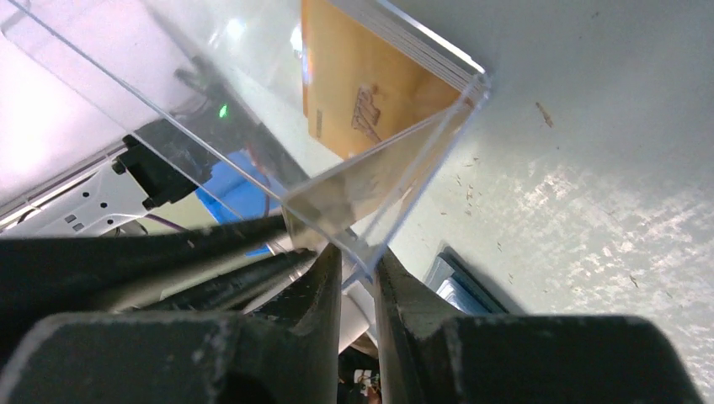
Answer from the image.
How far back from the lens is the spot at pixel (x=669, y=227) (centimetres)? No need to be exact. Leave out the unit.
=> 8
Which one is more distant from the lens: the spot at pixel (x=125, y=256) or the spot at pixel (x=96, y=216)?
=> spot at pixel (x=96, y=216)
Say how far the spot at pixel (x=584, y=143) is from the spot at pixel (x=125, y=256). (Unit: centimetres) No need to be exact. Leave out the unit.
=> 11
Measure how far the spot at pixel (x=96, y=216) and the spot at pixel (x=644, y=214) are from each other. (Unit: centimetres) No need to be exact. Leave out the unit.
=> 43
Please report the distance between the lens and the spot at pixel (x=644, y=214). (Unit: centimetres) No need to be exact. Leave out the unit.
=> 9
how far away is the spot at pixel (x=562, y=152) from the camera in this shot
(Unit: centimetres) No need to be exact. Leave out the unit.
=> 9
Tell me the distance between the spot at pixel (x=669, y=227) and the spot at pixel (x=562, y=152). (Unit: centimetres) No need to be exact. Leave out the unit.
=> 3
